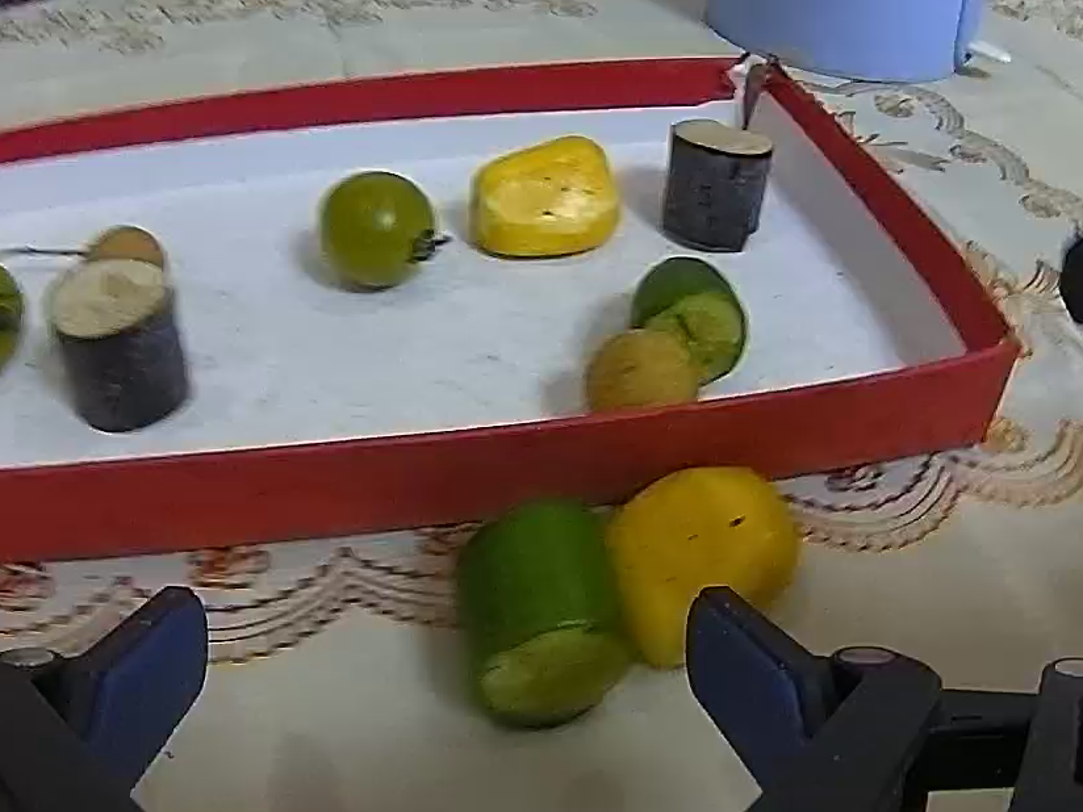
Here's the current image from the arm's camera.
The longest side of the dark stubby cylinder located at 109,309 is approximately 5 cm.
The distance between the lens and the dark stubby cylinder located at 109,309 is 24 cm.
Along the camera's viewing axis, the red-rimmed tray is 26 cm out.
